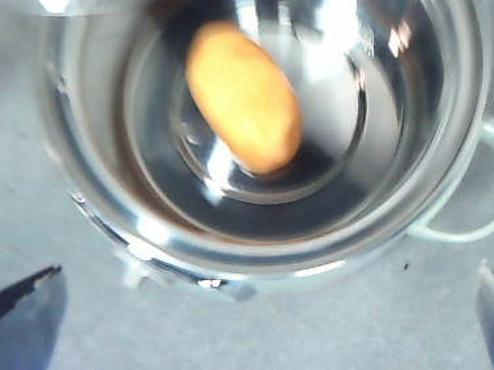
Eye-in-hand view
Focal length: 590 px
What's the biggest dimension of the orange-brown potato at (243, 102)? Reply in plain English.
Probably 9.5 centimetres.
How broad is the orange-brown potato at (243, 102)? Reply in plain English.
About 5.3 centimetres, judging by the image.
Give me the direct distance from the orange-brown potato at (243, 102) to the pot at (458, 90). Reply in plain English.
I get 11.8 centimetres.
